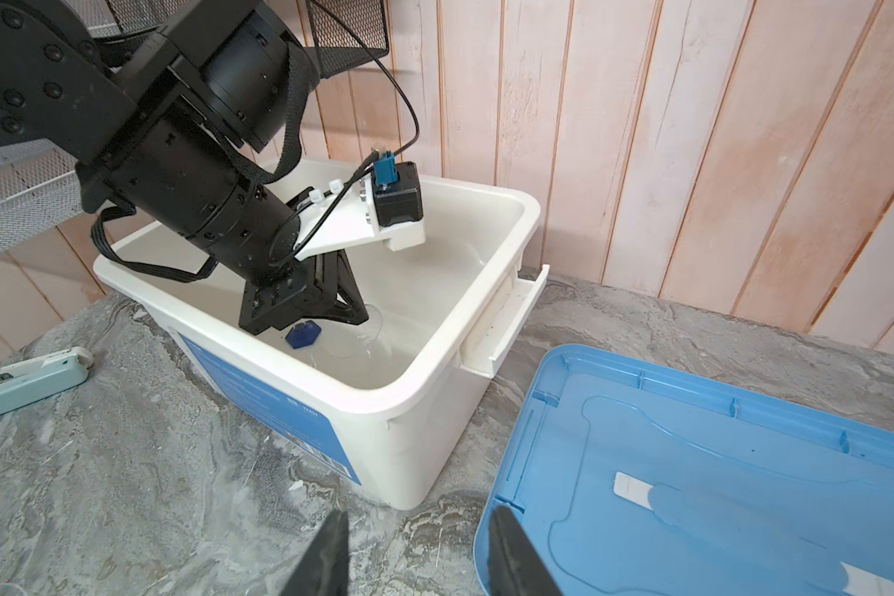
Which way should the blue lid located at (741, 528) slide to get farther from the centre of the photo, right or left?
right

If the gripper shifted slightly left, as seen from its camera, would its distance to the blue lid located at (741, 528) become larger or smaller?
larger

